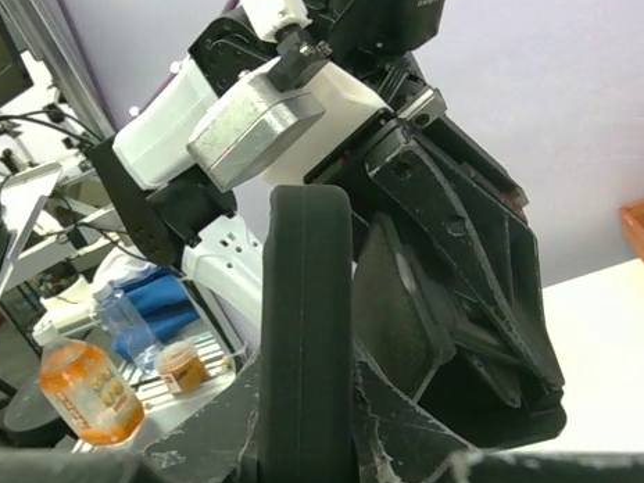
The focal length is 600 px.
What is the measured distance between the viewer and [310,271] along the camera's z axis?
0.326 ft

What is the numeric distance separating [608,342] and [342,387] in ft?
2.090

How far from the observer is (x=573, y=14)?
68.2 cm

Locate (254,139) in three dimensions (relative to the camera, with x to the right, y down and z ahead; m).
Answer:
(-0.024, -0.036, 0.216)

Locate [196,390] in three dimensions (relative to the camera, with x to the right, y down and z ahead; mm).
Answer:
(-194, 230, 912)

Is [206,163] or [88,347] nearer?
[206,163]

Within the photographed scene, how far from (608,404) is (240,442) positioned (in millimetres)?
577

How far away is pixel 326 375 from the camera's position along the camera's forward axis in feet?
0.296

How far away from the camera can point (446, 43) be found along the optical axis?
0.708 m

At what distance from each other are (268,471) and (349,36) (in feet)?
0.803

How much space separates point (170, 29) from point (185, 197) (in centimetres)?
26.8

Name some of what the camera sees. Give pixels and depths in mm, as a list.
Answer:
- phone (306, 276): 99 mm

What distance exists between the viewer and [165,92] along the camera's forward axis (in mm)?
441

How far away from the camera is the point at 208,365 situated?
3.137ft

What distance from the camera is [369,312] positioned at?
23.5 centimetres

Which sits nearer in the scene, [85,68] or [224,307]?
[85,68]

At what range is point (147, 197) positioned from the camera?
1.728ft

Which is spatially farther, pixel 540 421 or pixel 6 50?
pixel 6 50
